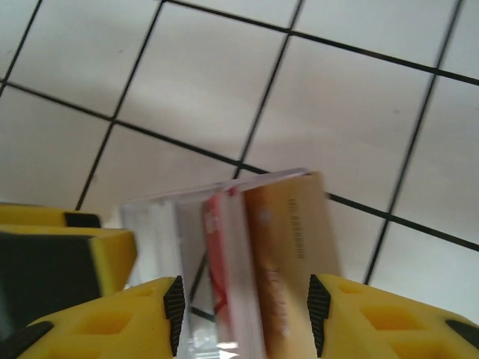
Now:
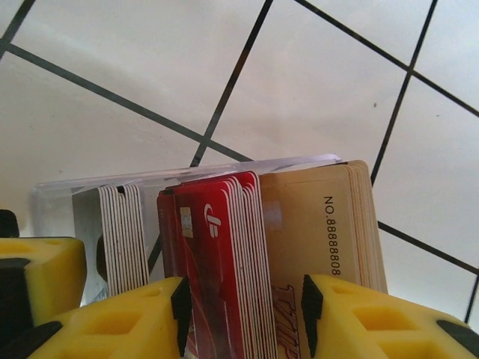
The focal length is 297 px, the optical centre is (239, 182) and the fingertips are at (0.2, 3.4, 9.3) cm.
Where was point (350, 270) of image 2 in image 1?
[313, 255]
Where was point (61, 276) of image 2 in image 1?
[117, 253]
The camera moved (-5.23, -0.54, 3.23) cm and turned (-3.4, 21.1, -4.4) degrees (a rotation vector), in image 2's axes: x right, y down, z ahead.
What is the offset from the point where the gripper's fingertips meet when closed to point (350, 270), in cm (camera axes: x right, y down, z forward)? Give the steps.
In image 1: (313, 255)
Lens distortion: small
Corrected for the turn = (313, 255) rotated by (3.4, -21.1, 4.4) degrees = (197, 236)
Shift in x = 197 - 350 = -153 px
Pixels from centre = 197 - 239 = -42 px
Depth = (focal length · move right - pixels from centre · move ahead) / shift = (297 · (-5.23) - (-42) · 3.23) / (-153) = (-1553.31 - (-135.66)) / (-153) = -1417.65 / (-153) = 9.3 cm
Right of the camera = (x - centre x) · depth / focal length = (350 - 239) · 9.3 / 297 = 3.5 cm
Down from the camera = (y - centre y) · depth / focal length = (270 - 182) · 9.3 / 297 = 2.8 cm
Offset = (right, down, depth) - fingertips = (3.5, 2.8, 9.3) - (0.2, 3.4, 9.3) = (3.3, -0.6, 0.0) cm
Is that point where the fingertips would close? maybe
